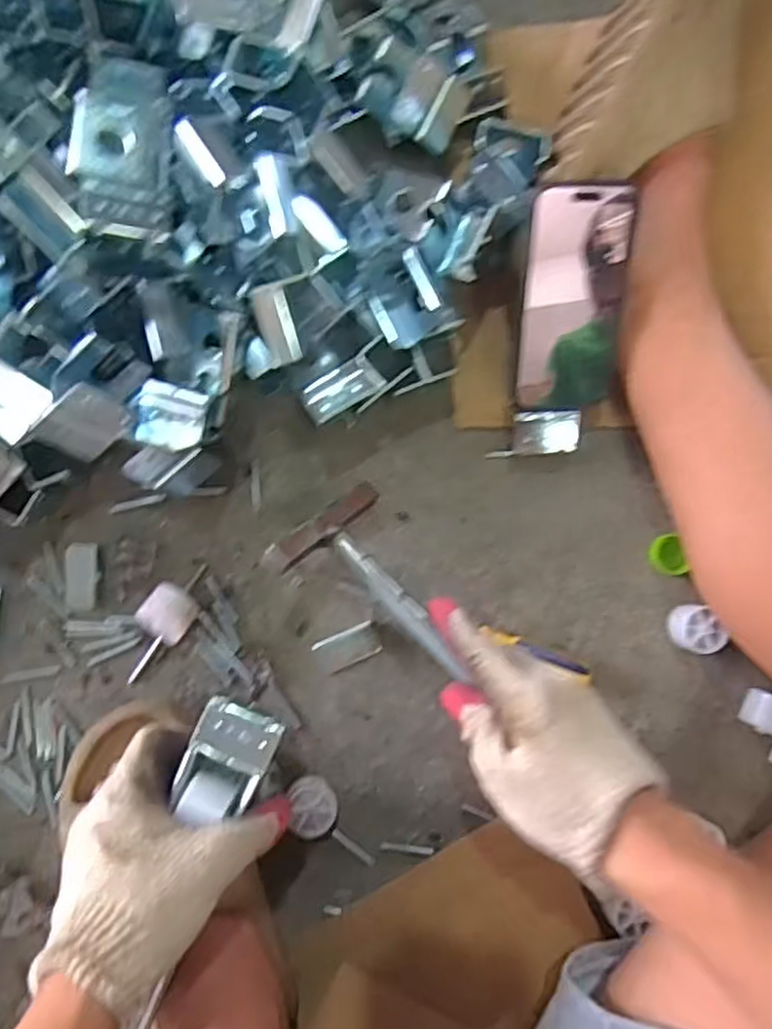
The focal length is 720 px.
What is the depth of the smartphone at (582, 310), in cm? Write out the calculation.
Edge pixels: (586, 184), (562, 410)
Physical span across the view ≈ 15.2 cm
Apparent span = √((586 − 562)² + (410 − 184)²) = 227 px
Depth = focal length × physical span ÷ apparent span = 720 × 15.2 ÷ 227 = 48.2 cm
